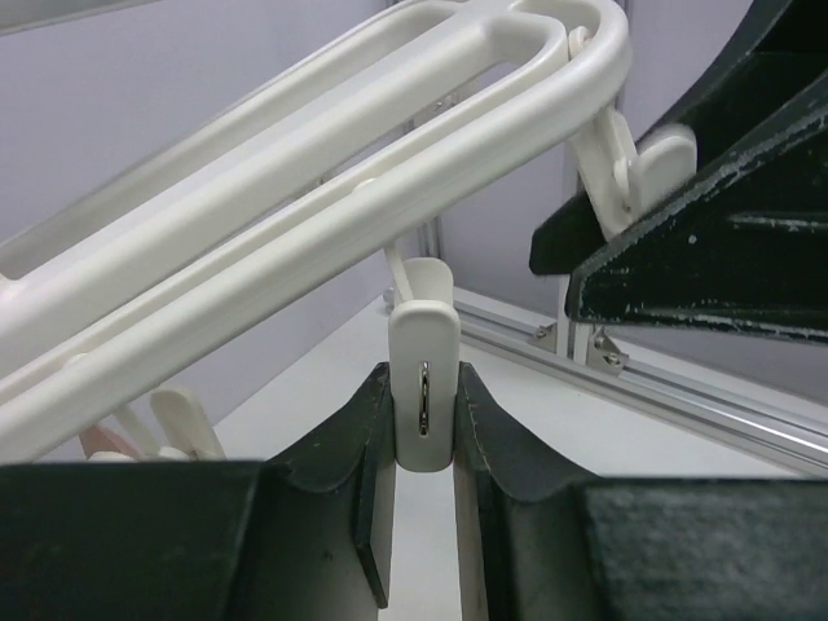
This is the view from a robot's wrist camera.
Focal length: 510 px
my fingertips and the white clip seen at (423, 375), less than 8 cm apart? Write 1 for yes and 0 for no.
1
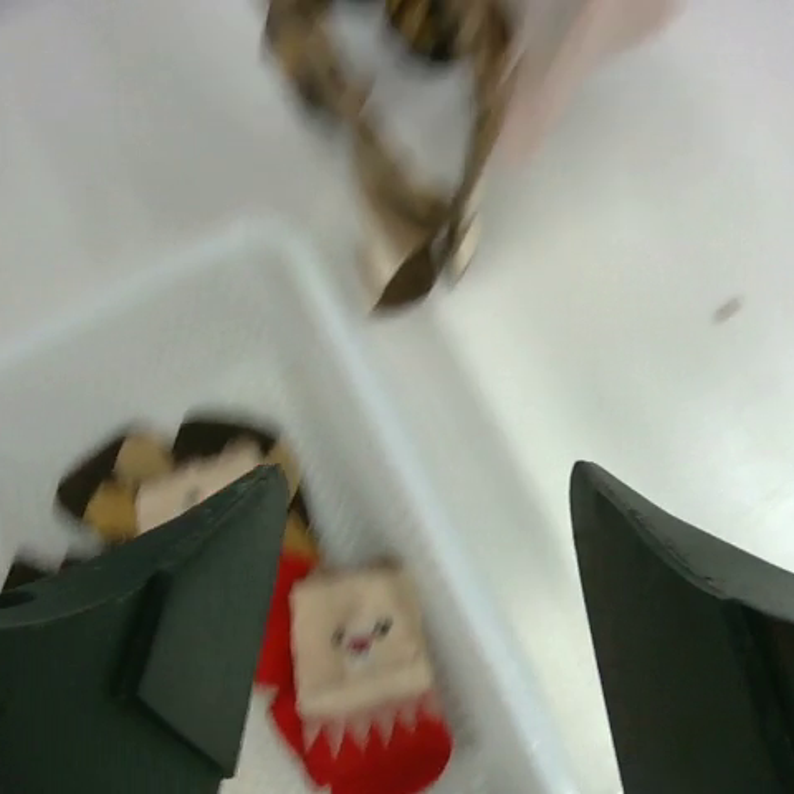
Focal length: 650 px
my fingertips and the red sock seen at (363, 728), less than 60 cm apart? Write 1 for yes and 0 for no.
1
